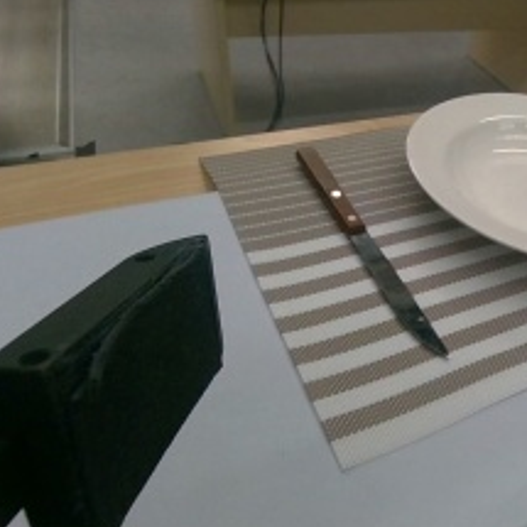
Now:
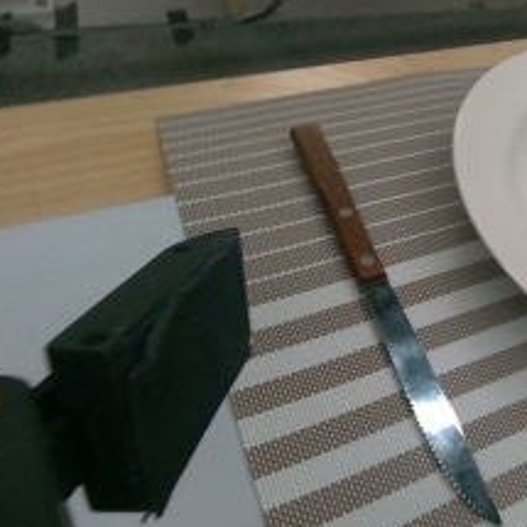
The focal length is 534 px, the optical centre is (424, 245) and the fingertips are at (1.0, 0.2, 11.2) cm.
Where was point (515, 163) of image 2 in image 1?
[451, 161]
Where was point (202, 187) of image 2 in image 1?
[236, 187]
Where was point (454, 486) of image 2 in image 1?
[418, 339]
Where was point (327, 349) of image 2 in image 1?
[327, 269]
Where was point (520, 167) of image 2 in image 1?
[455, 164]
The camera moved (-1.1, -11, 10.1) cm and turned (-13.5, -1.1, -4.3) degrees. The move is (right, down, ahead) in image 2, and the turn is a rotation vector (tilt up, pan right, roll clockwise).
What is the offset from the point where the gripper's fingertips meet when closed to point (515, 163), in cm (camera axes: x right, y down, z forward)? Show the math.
In image 1: (451, 161)
Lens distortion: small
Corrected for the turn = (451, 161) rotated by (13.5, 1.1, 4.3) degrees = (475, 27)
Parallax in y = 27 − 163 = -136 px
Pixels from centre = 27 − 245 = -218 px
Depth = (focal length × move down − pixels from centre × move ahead) ÷ parallax = (534 × (-11) − (-218) × 10.1) ÷ (-136) = (-5874 − (-2201.8)) ÷ (-136) = -3672.2 ÷ (-136) = 27.0 cm
Right of the camera = (x − centre x) × depth ÷ focal length = (515 − 424) × 27.0 ÷ 534 = 4.6 cm
Down from the camera = (y − centre y) × depth ÷ focal length = (163 − 245) × 27.0 ÷ 534 = -4.1 cm
Offset = (right, down, depth) − fingertips = (4.6, -4.1, 27.0) − (1.0, 0.2, 11.2) = (3.6, -4.3, 15.8) cm
Would closing now pinch that exact spot? no
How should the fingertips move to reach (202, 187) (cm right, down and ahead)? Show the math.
In image 1: (236, 187)
Lens distortion: small
Corrected for the turn = (236, 187) rotated by (13.5, 1.1, 4.3) degrees = (247, 40)
Parallax in y = 40 − 187 = -147 px
Pixels from centre = 40 − 245 = -205 px
Depth = (focal length × move down − pixels from centre × move ahead) ÷ parallax = (534 × (-11) − (-205) × 10.1) ÷ (-147) = (-5874 − (-2070.5)) ÷ (-147) = -3803.5 ÷ (-147) = 25.9 cm
Right of the camera = (x − centre x) × depth ÷ focal length = (202 − 424) × 25.9 ÷ 534 = -10.8 cm
Down from the camera = (y − centre y) × depth ÷ focal length = (187 − 245) × 25.9 ÷ 534 = -2.8 cm
Offset = (right, down, depth) − fingertips = (-10.8, -2.8, 25.9) − (1.0, 0.2, 11.2) = (-11.8, -3.0, 14.7) cm
Would closing now pinch that exact spot? no
